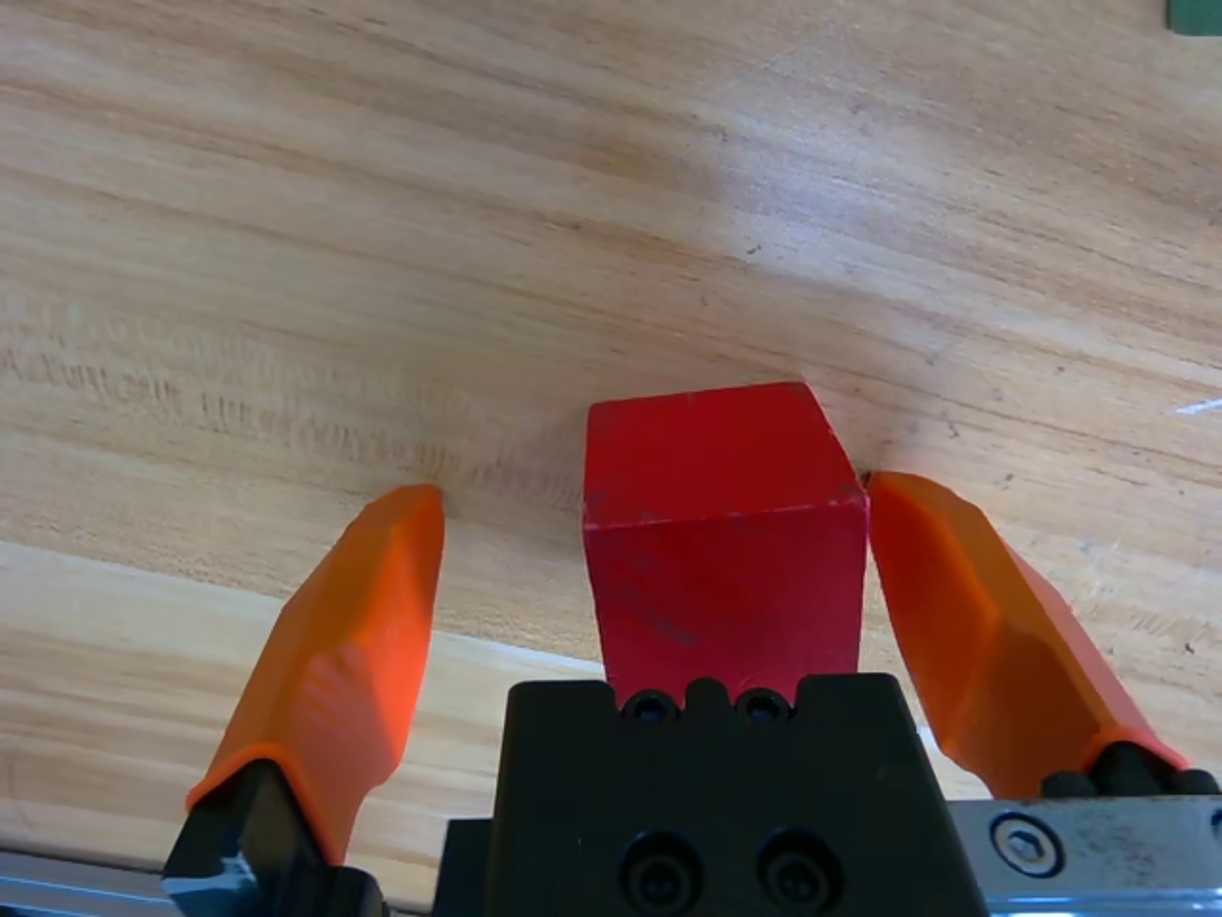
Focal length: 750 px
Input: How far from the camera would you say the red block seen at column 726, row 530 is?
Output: 10.2 cm
